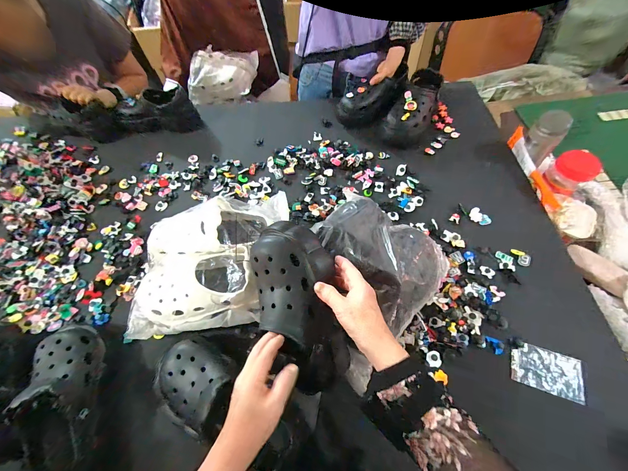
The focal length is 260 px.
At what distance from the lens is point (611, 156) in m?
1.02

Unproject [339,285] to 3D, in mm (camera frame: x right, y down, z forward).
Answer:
(41, 80, 422)

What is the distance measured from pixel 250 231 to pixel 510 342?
1.744 ft

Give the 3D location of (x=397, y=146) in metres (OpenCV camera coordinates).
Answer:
(0.227, -0.245, 0.724)

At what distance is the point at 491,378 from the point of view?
46.9 centimetres

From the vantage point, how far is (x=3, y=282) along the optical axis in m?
0.61

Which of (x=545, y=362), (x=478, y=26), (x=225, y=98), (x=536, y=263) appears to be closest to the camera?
(x=545, y=362)

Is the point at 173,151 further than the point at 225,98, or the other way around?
the point at 225,98

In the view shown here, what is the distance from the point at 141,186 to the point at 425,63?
4.201 ft

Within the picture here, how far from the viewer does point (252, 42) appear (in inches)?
47.62

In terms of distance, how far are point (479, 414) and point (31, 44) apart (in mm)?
1312

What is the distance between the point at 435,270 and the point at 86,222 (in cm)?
84.5

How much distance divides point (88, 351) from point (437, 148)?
91.3 cm

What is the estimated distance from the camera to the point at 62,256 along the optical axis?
631 millimetres

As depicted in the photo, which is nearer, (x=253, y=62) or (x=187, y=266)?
(x=187, y=266)

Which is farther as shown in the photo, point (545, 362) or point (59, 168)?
point (59, 168)

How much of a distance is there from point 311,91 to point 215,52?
635 mm

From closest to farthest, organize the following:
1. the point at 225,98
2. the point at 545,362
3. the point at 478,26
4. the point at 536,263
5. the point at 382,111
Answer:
the point at 545,362 < the point at 536,263 < the point at 382,111 < the point at 225,98 < the point at 478,26

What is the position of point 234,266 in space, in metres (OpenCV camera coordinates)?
(-0.143, 0.056, 0.475)

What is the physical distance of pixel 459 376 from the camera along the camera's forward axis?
1.543 feet

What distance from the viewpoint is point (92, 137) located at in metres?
0.80

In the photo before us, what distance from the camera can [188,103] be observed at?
0.80 m

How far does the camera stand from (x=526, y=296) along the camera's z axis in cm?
53.1
